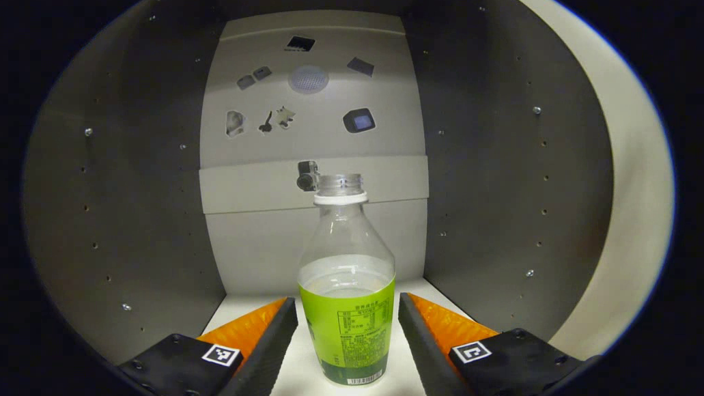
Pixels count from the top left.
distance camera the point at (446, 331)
8.5 centimeters
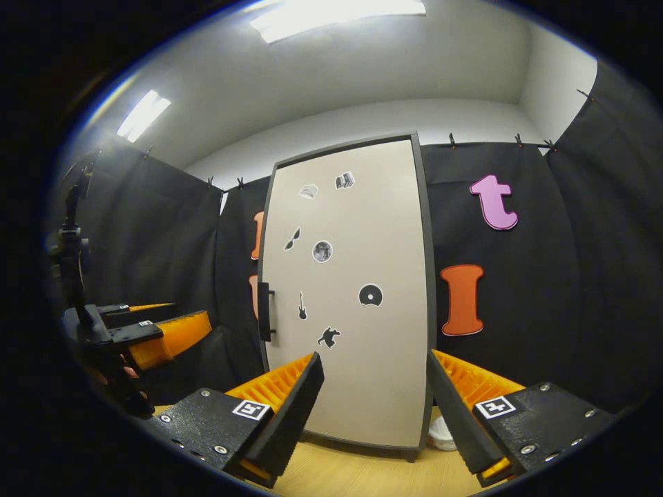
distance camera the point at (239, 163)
188.9 centimeters
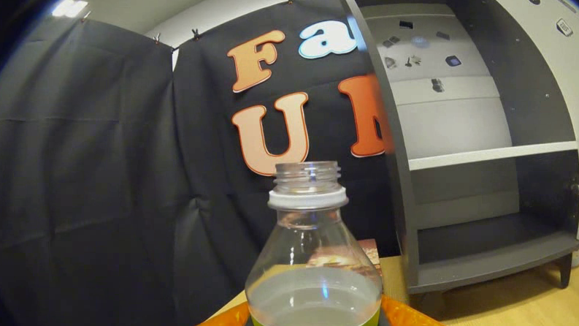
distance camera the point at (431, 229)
45.5 centimeters
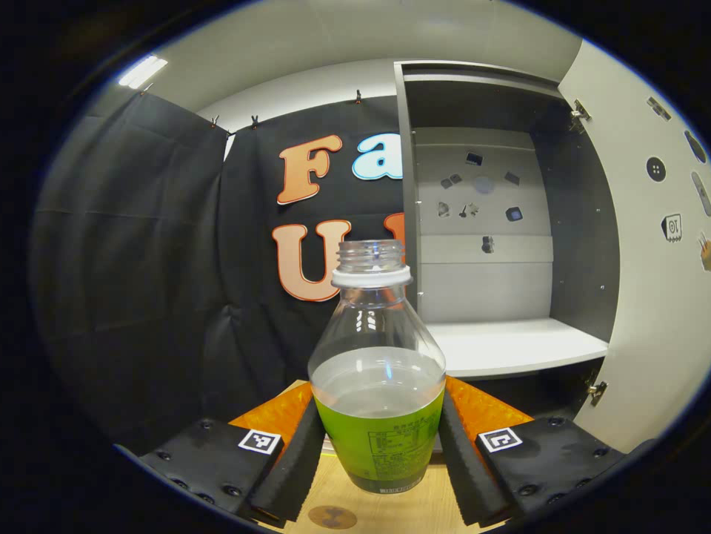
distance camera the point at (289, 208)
84.1 centimeters
